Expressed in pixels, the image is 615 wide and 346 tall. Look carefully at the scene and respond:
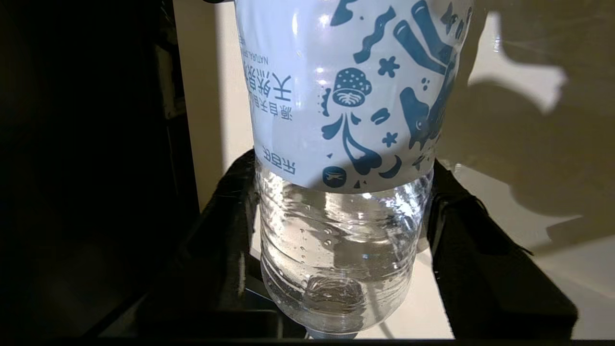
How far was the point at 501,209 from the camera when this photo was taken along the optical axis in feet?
0.477

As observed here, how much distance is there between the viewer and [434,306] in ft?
0.629

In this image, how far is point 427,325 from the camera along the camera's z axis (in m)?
0.202

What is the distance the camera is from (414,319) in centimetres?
20.5

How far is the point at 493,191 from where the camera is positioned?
0.469 feet

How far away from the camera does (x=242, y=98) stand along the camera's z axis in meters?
0.182

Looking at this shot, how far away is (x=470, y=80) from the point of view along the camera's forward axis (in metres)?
0.123
